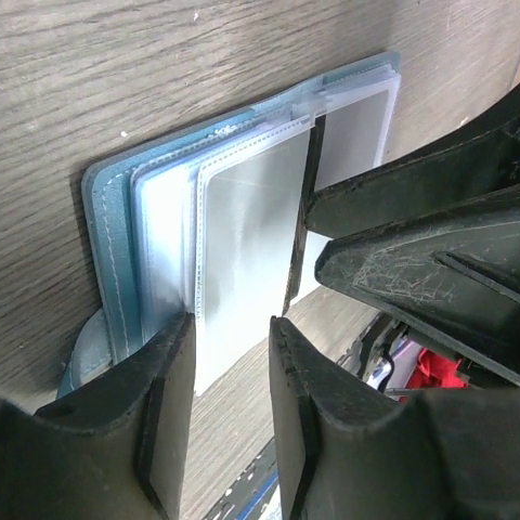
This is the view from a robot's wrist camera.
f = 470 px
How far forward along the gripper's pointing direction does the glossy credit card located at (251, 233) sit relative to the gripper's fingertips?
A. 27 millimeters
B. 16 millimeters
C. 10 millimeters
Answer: A
